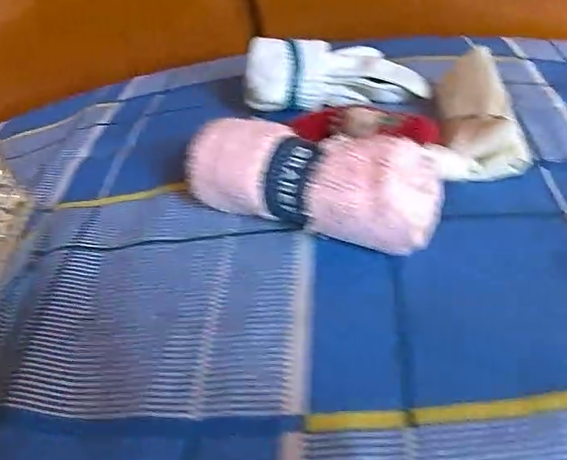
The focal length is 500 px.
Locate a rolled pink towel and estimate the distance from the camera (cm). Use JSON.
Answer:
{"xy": [318, 185], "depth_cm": 22.2}

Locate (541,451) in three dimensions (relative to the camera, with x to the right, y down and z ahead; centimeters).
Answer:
(8.7, 7.2, 14.0)

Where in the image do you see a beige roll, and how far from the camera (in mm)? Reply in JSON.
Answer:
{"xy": [477, 111], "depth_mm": 283}

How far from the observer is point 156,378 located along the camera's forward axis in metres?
0.196

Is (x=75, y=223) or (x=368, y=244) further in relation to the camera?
(x=75, y=223)

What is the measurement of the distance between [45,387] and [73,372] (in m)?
0.016

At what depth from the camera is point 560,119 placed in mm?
303

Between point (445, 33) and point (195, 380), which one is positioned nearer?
point (195, 380)

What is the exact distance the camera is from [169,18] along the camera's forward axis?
474 millimetres

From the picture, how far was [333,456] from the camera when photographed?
0.511ft

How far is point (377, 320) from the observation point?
0.201 metres

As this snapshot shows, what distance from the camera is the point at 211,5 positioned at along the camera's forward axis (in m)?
0.465

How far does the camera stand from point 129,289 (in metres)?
0.243

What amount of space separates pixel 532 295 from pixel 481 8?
14.37 inches

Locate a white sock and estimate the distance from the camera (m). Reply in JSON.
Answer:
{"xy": [320, 74], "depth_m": 0.326}

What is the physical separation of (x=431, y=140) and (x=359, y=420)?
14.4 centimetres

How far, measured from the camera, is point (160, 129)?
0.373 metres

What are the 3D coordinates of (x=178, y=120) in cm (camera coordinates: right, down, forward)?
(-8.1, -8.6, 37.7)

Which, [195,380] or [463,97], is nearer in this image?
[195,380]

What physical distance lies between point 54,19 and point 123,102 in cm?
15.4
